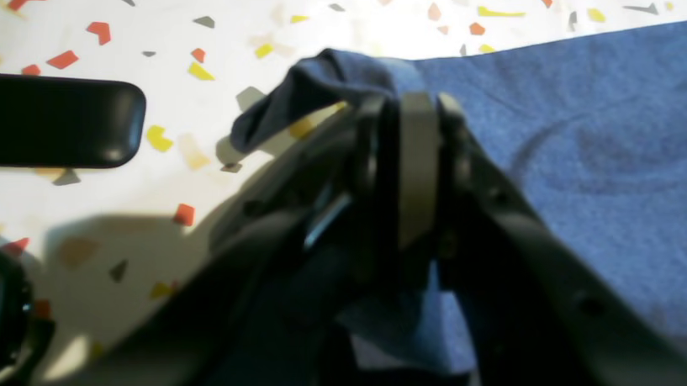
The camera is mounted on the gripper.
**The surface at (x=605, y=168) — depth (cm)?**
18.5cm.

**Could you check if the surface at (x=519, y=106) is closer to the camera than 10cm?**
No.

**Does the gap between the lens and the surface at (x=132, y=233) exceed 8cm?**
Yes.

